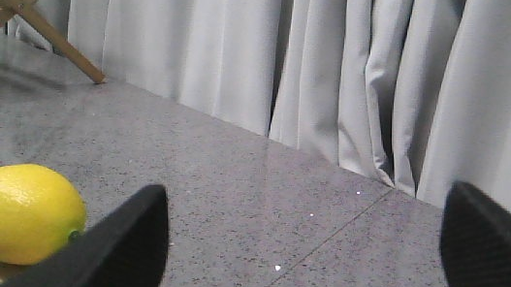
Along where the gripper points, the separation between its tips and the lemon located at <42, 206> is 164 mm.
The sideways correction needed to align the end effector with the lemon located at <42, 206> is 172 mm to the left.
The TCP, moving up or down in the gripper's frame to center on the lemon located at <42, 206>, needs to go 108 mm down.
